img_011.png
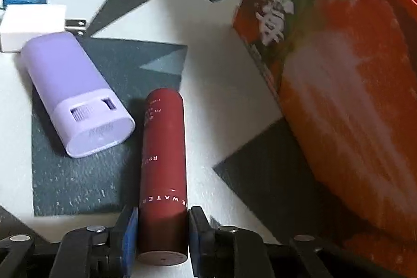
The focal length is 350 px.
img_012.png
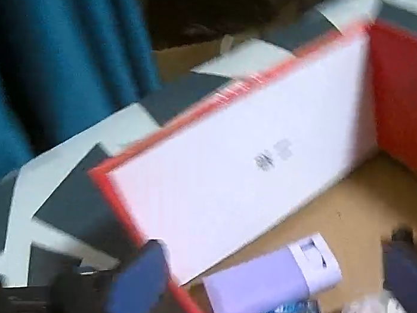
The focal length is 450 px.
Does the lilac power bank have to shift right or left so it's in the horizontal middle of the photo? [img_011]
right
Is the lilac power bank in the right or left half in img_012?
right
